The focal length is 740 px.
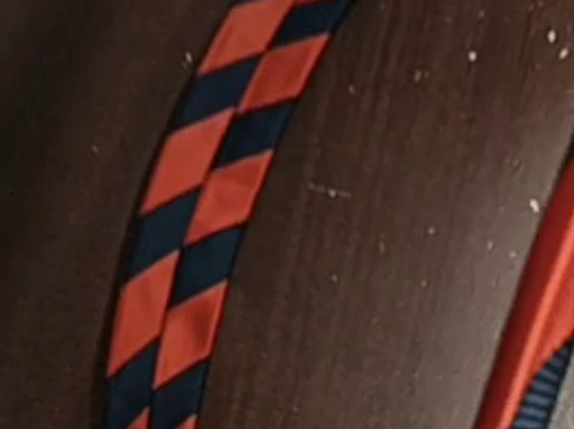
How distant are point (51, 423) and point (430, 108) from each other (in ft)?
0.675

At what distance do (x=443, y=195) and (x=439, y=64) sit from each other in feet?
0.195

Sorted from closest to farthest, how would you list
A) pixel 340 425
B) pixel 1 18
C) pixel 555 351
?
pixel 555 351 → pixel 340 425 → pixel 1 18

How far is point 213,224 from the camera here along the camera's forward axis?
0.294 metres

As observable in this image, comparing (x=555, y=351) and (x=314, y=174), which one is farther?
(x=314, y=174)

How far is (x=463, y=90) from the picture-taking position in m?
0.313

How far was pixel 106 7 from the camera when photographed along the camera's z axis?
31.4 centimetres

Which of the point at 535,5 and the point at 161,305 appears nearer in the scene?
the point at 161,305

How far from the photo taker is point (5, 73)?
1.005 ft

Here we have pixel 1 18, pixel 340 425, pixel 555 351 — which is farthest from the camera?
pixel 1 18

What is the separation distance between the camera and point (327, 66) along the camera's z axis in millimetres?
313

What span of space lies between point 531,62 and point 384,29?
69 millimetres

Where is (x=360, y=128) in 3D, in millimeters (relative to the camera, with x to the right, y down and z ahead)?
(31, -36, 308)

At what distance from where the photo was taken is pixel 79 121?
304mm

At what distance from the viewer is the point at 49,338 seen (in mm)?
287

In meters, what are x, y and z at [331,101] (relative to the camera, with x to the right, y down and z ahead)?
(0.019, -0.048, 0.310)

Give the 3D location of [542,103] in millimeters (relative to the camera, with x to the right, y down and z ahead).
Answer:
(113, -50, 314)

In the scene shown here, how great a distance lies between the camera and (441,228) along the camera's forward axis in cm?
30.1

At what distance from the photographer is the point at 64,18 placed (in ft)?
1.024

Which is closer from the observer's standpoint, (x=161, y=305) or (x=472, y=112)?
(x=161, y=305)

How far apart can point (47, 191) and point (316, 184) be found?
0.369 feet

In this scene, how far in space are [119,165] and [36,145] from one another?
1.50 inches

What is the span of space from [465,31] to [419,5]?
2.4 cm
